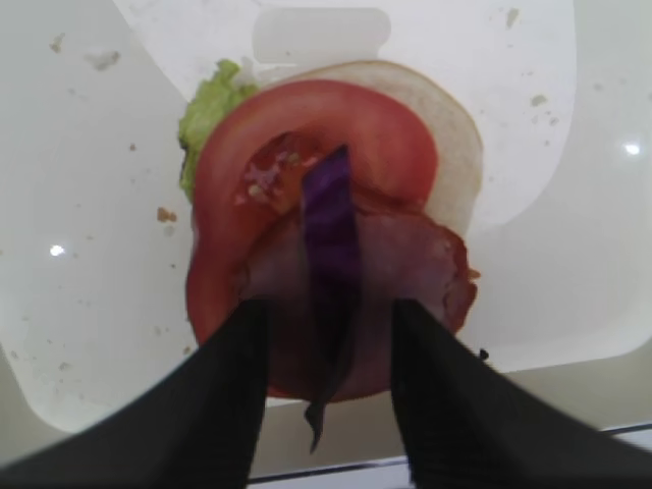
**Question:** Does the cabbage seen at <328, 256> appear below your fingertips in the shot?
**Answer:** no

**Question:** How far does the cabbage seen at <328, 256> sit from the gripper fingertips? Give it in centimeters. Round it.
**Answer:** 2 cm

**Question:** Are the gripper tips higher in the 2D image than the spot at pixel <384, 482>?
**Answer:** yes

